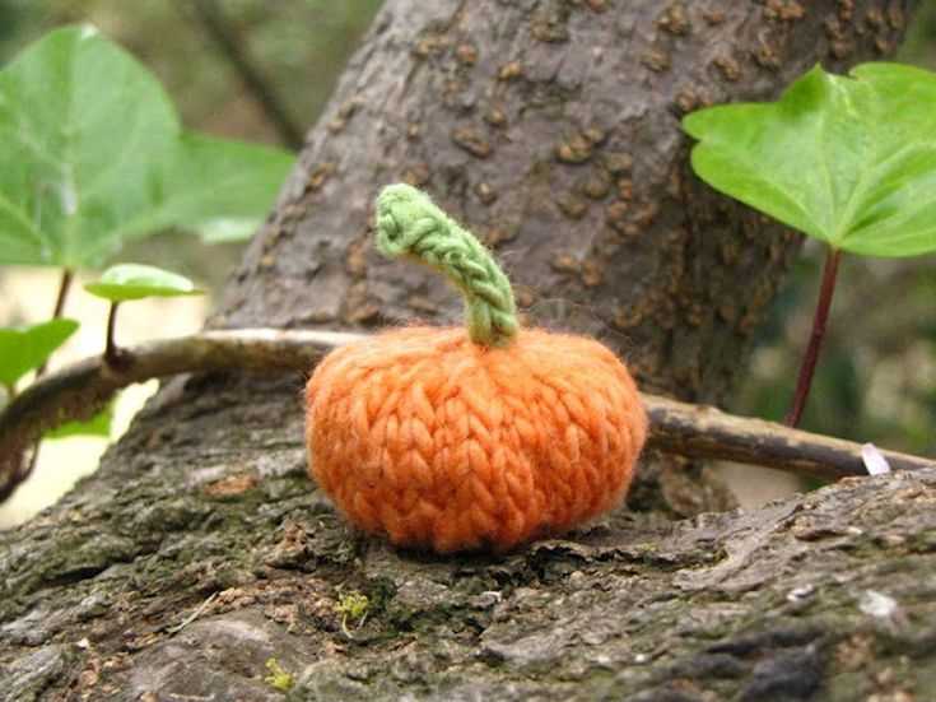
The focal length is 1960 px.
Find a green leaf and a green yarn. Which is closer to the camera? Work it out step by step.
Green leaf: at (139, 283), depth ≈ 37.3 cm
Green yarn: at (450, 259), depth ≈ 32.9 cm
Compare the depths: 32.9 < 37.3
Closer to the camera: green yarn
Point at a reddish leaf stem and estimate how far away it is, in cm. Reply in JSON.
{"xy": [815, 336], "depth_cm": 38.5}
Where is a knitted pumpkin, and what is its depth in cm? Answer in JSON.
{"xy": [469, 412], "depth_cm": 33.1}
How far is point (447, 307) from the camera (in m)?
0.426
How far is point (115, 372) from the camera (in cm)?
42.5
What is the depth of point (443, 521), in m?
0.333
